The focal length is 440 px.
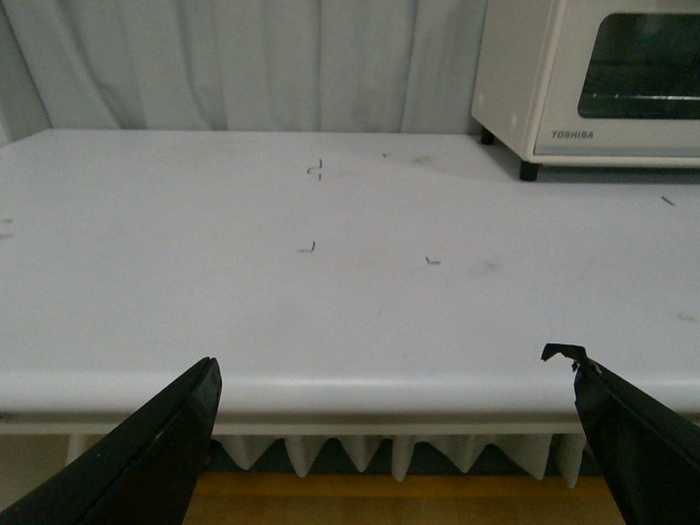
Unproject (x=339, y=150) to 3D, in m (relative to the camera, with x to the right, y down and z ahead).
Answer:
(-0.014, -0.163, 0.600)

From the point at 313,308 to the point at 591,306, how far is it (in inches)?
7.92

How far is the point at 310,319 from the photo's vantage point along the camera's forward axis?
0.988ft

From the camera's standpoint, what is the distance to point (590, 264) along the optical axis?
1.192 ft

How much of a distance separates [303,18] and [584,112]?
373 millimetres

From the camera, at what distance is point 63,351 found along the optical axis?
27.0cm

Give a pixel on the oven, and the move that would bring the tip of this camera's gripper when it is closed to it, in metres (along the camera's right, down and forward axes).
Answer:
(591,89), offset (0.232, -0.201, 0.330)

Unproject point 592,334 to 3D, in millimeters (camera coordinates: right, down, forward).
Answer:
(162, 44, 289)

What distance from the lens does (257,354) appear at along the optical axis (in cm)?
27.1

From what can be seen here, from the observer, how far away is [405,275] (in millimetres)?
349

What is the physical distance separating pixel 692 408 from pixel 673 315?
80 mm

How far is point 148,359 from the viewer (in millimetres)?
267

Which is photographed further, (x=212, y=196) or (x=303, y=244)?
(x=212, y=196)

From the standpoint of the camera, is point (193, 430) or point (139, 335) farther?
point (139, 335)

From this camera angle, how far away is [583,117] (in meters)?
0.447

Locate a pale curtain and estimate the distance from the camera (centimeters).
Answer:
(275,60), 60.6 centimeters

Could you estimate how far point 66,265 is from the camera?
354mm

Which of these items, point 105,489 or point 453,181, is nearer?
point 105,489

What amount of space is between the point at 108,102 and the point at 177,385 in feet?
2.261
